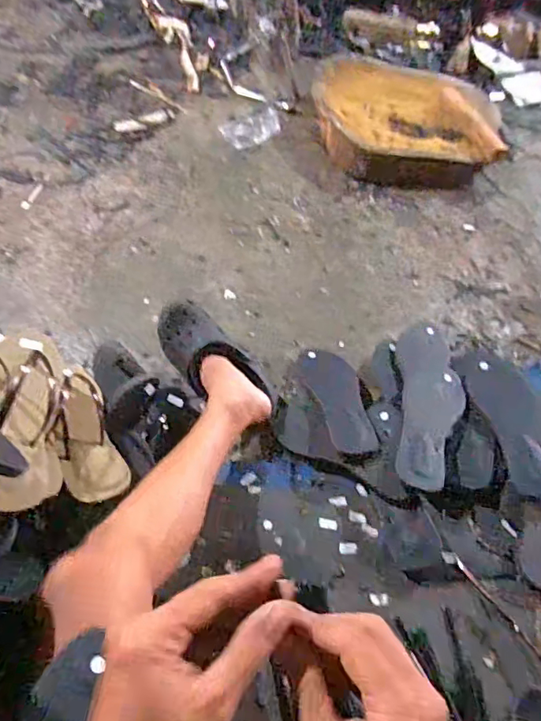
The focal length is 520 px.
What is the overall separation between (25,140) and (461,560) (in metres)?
1.364

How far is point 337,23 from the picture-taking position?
171.4 centimetres

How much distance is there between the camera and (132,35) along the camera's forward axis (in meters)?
1.633

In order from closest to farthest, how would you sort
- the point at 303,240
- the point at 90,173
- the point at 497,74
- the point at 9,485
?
1. the point at 9,485
2. the point at 303,240
3. the point at 90,173
4. the point at 497,74

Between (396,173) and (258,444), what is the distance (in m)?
0.806

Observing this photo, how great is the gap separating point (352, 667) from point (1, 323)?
34.47 inches

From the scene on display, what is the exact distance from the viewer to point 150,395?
0.740m

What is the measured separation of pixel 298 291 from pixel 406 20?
4.280ft

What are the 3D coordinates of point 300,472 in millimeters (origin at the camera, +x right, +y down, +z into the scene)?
(43, 163, 760)

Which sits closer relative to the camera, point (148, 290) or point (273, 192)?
point (148, 290)

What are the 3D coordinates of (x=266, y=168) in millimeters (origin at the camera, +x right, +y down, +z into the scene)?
(-11, -465, 1257)

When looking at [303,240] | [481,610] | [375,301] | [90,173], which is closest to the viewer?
[481,610]

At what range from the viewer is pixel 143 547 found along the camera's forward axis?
0.518m

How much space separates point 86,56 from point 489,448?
62.05 inches

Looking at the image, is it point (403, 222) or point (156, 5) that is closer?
point (403, 222)

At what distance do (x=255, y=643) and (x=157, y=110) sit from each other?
1445mm

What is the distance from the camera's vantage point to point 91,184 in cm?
121.3

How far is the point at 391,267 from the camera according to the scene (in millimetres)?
1079

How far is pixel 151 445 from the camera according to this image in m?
0.715

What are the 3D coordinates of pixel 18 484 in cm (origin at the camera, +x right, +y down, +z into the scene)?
(-25.9, 12.8, 53.3)

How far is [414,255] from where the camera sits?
111.2 cm

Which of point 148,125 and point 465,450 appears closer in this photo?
point 465,450

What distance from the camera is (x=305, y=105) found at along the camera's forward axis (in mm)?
1388
